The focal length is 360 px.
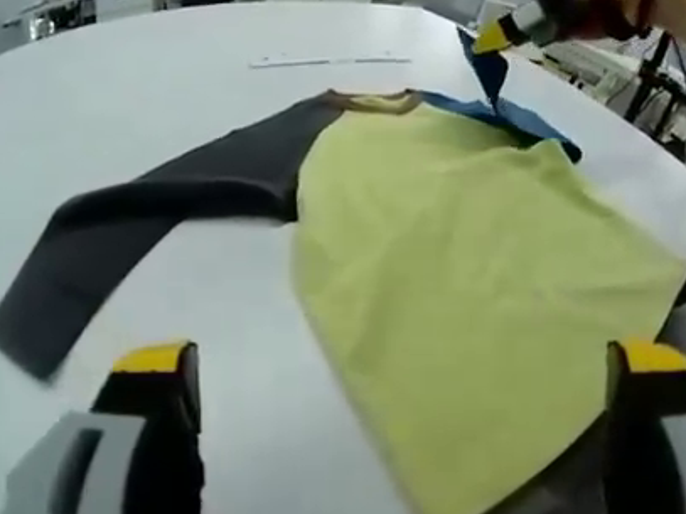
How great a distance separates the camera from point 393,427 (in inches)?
6.89

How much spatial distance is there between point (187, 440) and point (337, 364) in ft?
0.411

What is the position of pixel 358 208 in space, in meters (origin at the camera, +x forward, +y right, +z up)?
(0.282, 0.012, 0.039)

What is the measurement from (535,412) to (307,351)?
5.54 inches

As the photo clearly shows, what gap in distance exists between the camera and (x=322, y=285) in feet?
0.761

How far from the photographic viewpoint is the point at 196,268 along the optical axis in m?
0.231

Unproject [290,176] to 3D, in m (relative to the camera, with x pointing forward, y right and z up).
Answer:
(0.299, -0.046, 0.068)

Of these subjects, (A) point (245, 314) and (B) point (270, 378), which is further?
(A) point (245, 314)

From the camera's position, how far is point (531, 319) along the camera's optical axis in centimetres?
22.4

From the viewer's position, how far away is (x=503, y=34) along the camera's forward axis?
0.275 meters

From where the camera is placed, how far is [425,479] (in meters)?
0.155

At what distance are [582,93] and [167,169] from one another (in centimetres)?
86.5

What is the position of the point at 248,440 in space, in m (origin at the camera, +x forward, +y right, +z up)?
(0.163, -0.052, -0.097)

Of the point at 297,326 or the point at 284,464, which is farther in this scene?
the point at 297,326

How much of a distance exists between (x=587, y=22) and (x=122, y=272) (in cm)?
44.8

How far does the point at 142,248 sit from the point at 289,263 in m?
0.113

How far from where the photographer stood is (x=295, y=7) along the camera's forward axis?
2.712 ft

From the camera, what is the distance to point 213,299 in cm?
21.9

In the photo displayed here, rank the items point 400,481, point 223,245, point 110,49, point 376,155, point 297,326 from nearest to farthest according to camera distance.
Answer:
point 400,481
point 297,326
point 223,245
point 376,155
point 110,49

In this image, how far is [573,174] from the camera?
35.5 cm

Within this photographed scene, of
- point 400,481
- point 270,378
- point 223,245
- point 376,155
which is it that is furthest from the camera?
point 376,155

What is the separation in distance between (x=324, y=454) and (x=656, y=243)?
40.0 cm

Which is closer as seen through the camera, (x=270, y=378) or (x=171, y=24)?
(x=270, y=378)
